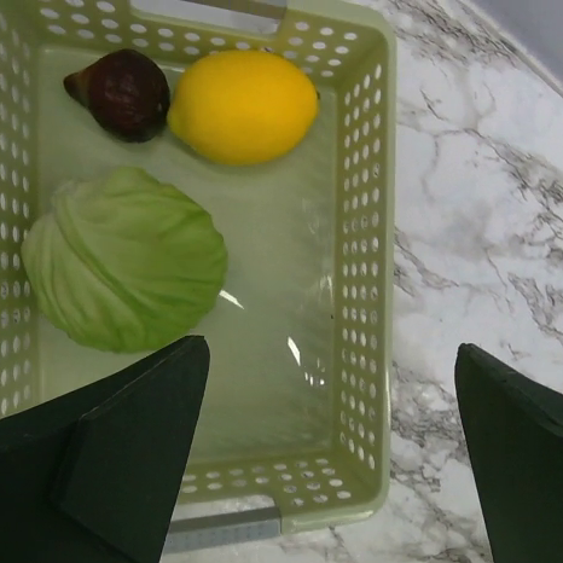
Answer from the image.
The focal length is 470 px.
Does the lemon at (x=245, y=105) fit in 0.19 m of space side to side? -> Yes
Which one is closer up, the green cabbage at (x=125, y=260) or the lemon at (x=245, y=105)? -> green cabbage
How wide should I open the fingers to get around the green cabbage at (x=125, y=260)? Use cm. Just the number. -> 9.0
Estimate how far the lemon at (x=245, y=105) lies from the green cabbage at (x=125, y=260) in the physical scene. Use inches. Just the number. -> 4.4
